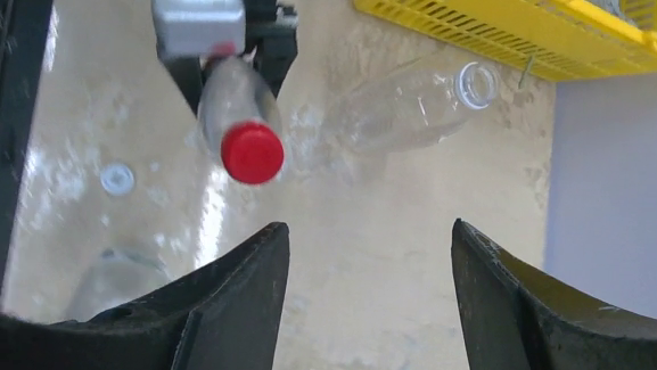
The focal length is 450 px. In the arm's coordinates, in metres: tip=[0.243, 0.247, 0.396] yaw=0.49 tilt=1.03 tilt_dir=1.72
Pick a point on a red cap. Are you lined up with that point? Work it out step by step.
Red cap: pixel (252, 148)
Spot straight below the gripper: (200, 212)
Gap right in the image ≈ -0.015 m, after correcting for the viewing angle (in raw pixels, the point is right of the landing spot)
Gap up in the image ≈ 0.038 m
Image right, in the arm's axes = (cos(yaw), sin(yaw)) = (cos(0.49), sin(0.49)) = (0.882, 0.471)
Image up, in the arm's axes = (-sin(yaw), cos(yaw)) = (-0.471, 0.882)
Move = gap right × image right + gap up × image up = -0.015 × (0.882, 0.471) + 0.038 × (-0.471, 0.882) = (-0.031, 0.026) m
Target = tip + move = (0.243, 0.247) + (-0.031, 0.026) = (0.212, 0.273) m
Length of the move = √((-0.031)² + 0.026²) = 0.040 m
Lined up (within 0.02 m)? 0.040 ≥ 0.02, so no
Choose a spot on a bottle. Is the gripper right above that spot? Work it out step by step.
Bottle: pixel (424, 101)
Spot straight below the gripper: (200, 212)
Gap right in the image ≈ 0.167 m
Gap up in the image ≈ 0.103 m
Image right, in the arm's axes = (cos(yaw), sin(yaw)) = (cos(0.49), sin(0.49)) = (0.882, 0.471)
Image up, in the arm's axes = (-sin(yaw), cos(yaw)) = (-0.471, 0.882)
Move = gap right × image right + gap up × image up = 0.167 × (0.882, 0.471) + 0.103 × (-0.471, 0.882) = (0.099, 0.170) m
Target = tip + move = (0.243, 0.247) + (0.099, 0.170) = (0.342, 0.417) m
Length of the move = √(0.099² + 0.170²) = 0.197 m
Lined up (within 0.02 m)? 0.197 ≥ 0.02, so no
